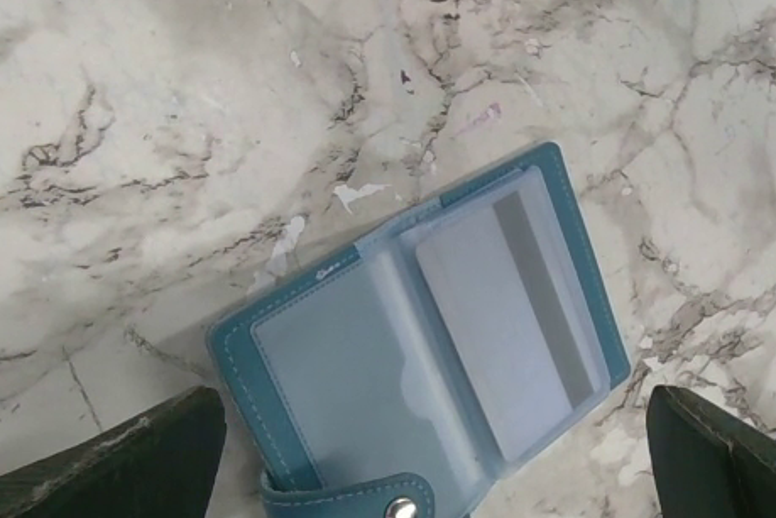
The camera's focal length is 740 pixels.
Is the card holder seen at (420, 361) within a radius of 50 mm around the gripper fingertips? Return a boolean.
False

